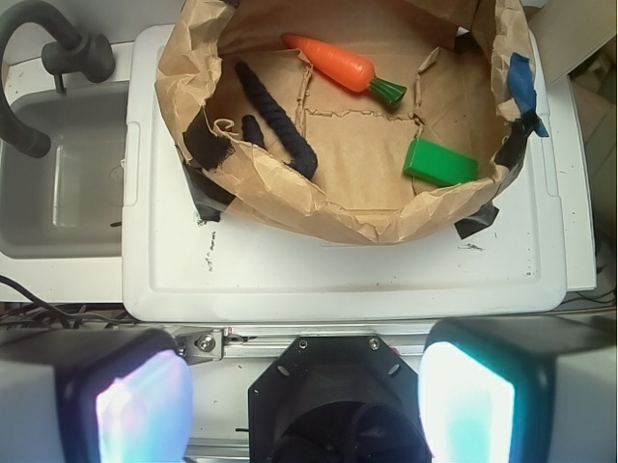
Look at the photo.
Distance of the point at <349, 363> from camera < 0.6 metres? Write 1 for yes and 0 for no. 1
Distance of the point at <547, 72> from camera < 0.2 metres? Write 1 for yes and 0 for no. 0
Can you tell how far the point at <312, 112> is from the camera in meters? 0.293 metres
